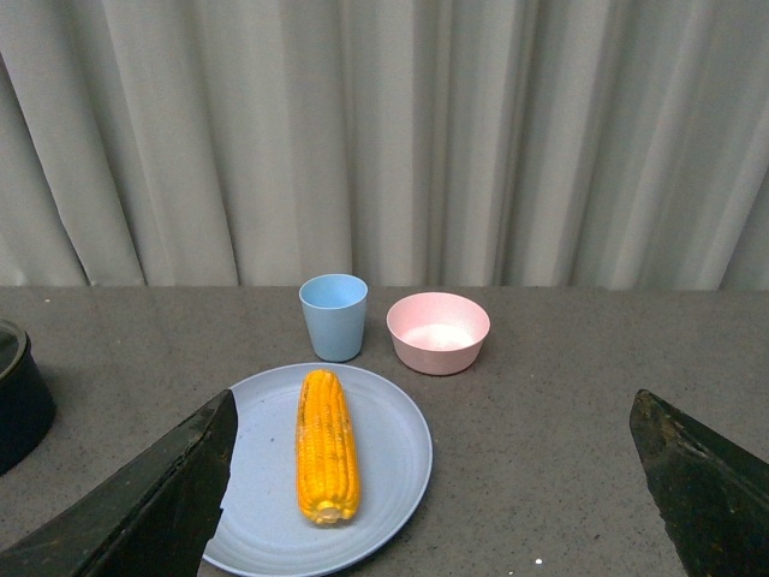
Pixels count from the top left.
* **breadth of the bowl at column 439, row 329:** 11.3 cm
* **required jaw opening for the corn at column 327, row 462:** 4.7 cm
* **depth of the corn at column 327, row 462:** 37.3 cm
